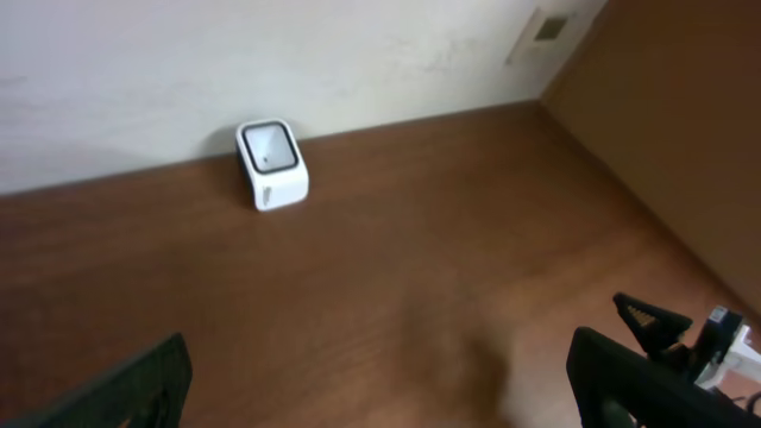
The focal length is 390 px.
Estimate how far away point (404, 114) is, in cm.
84.8
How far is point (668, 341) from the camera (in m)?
0.46
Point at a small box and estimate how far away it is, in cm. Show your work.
Location: (268, 149)
Edges: (259, 122), (286, 204)
Size in pixels = √((286 - 259)² + (204 - 122)²) = 86 px
True size ≈ 13.8 cm
Distance = focal length × true size / size in pixels = 390 × 13.8 / 86 = 62.6 cm
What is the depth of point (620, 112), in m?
0.93
